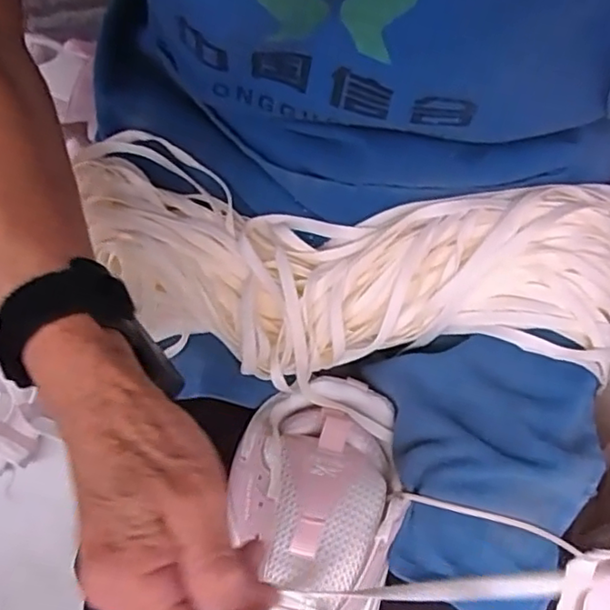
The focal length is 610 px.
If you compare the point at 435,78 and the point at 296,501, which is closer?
the point at 435,78

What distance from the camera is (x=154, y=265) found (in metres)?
0.345

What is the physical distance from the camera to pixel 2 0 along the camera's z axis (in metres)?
0.296

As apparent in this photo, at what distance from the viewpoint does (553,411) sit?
35.5 centimetres

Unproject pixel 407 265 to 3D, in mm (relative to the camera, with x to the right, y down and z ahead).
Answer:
(62, -22, 360)

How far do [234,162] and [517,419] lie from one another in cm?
22.9

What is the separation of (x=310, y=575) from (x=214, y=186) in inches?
9.11

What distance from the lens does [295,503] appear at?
34.3 cm

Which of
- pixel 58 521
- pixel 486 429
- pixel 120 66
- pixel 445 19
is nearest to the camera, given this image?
pixel 445 19

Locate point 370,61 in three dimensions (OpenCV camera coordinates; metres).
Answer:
(0.031, -0.110, 0.286)

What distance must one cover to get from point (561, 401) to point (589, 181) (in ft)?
0.453

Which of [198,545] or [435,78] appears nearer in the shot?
[198,545]

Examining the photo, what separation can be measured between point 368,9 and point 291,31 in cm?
3.5

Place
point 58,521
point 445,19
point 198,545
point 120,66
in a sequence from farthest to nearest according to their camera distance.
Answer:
point 58,521 > point 120,66 > point 445,19 > point 198,545

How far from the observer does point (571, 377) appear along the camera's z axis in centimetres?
36.8

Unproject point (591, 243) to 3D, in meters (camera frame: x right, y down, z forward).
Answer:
(0.173, -0.036, 0.359)

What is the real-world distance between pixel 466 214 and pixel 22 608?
2.338 feet

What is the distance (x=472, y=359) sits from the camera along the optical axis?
354mm

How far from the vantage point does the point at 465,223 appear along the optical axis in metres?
0.355

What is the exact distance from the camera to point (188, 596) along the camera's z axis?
0.215m

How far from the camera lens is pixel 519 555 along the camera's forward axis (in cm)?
33.6

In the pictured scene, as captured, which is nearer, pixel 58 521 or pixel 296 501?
pixel 296 501

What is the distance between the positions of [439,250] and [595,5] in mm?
149
